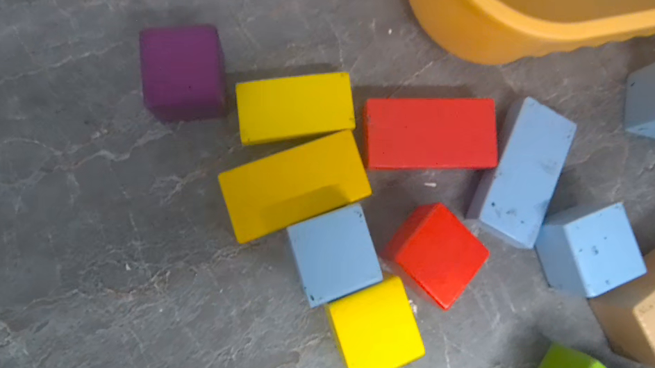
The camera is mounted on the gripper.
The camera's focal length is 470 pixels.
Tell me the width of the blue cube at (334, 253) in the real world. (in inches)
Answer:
1.2 inches wide.
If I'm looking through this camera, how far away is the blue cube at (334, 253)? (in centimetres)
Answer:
It's about 17.8 centimetres away.
